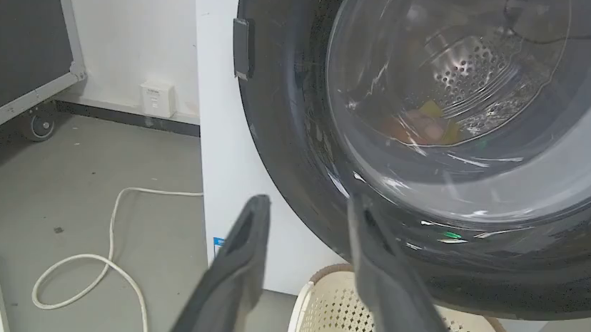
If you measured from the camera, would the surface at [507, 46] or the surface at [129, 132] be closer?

the surface at [507, 46]

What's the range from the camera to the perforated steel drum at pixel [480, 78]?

approximately 41.9 cm

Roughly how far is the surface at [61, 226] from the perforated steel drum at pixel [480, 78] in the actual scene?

approximately 87.5 cm

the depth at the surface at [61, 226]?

approximately 79.2 cm

